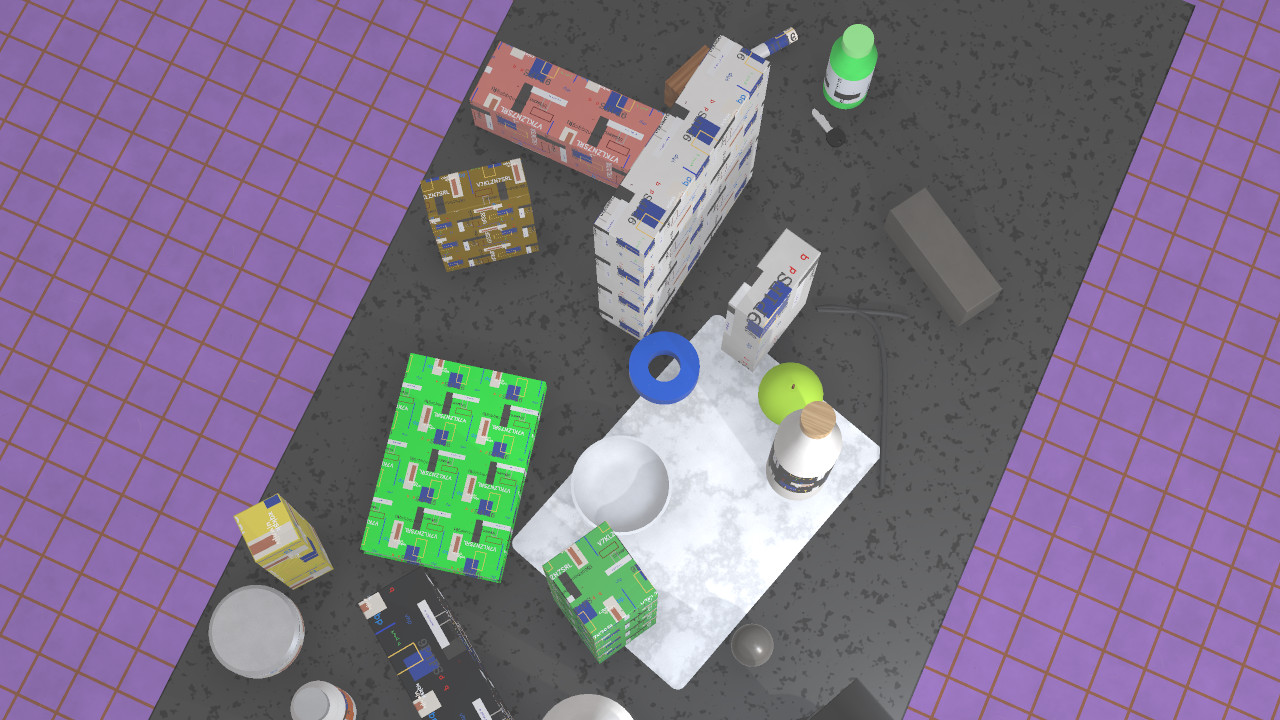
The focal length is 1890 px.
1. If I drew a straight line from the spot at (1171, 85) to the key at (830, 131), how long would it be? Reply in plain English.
The estimated distance from the key at (830, 131) to the spot at (1171, 85) is 1.05 meters.
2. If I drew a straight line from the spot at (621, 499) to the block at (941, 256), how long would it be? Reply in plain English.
The estimated distance from the block at (941, 256) to the spot at (621, 499) is 0.39 meters.
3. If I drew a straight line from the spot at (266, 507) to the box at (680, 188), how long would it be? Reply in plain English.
The estimated distance from the box at (680, 188) to the spot at (266, 507) is 0.45 meters.
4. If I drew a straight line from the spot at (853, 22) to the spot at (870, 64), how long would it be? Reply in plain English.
The estimated distance from the spot at (870, 64) to the spot at (853, 22) is 0.13 meters.
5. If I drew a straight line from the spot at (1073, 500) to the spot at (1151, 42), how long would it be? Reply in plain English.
The estimated distance from the spot at (1151, 42) to the spot at (1073, 500) is 0.85 meters.
